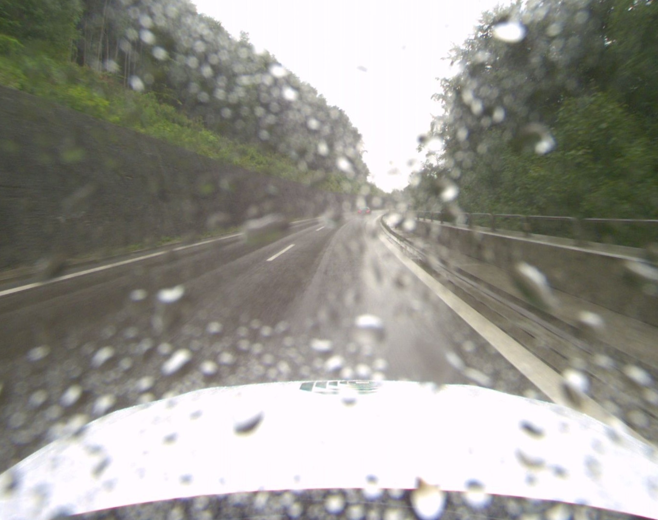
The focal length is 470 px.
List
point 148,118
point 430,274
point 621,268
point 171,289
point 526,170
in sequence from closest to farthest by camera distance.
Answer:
point 621,268, point 171,289, point 430,274, point 526,170, point 148,118

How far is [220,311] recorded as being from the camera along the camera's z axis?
7.05m

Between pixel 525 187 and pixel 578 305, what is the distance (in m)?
13.5

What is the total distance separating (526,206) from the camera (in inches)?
708

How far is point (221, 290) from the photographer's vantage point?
29.6 ft

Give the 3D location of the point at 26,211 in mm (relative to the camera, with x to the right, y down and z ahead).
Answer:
(-7825, -1286, 12162)

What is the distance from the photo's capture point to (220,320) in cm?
644

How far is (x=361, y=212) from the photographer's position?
204ft

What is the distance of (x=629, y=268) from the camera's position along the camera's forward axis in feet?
17.9

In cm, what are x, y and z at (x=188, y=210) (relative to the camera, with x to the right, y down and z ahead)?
(-727, -260, 2423)

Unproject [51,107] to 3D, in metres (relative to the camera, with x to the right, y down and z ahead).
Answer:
(-9.13, -4.99, 15.01)

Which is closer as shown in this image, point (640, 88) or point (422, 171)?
point (640, 88)

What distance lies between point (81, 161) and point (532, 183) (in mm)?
16559

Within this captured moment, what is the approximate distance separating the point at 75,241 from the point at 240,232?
14.7 meters

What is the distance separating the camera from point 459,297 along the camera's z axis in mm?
7818

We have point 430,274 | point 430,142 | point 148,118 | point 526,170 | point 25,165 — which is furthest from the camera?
point 430,142

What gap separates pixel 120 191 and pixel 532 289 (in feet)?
50.2

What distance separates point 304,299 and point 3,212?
8472mm

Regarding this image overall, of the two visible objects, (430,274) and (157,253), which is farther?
(157,253)

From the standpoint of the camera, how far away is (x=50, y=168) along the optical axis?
45.3ft

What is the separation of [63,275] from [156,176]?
37.1 feet

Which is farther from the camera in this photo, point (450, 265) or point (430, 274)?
point (450, 265)

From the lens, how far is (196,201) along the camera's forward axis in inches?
1019
